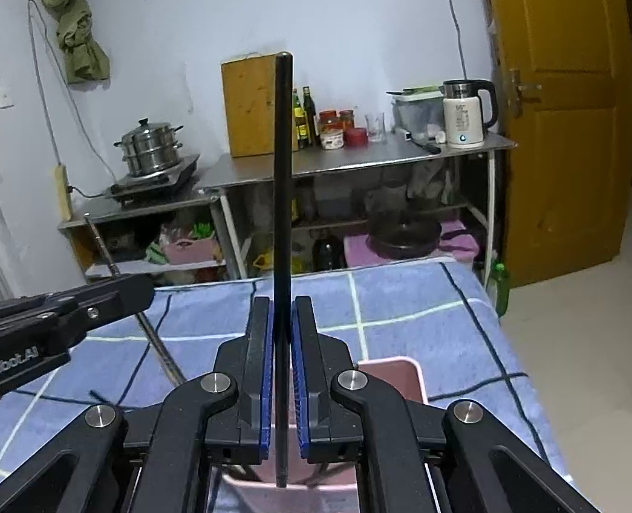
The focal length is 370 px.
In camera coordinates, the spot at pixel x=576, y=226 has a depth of 4.8 ft.
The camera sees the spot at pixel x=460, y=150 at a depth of 3.9 ft.
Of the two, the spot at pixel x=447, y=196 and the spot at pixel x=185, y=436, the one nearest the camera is the spot at pixel x=185, y=436.
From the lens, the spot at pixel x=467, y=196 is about 5.2 ft away.
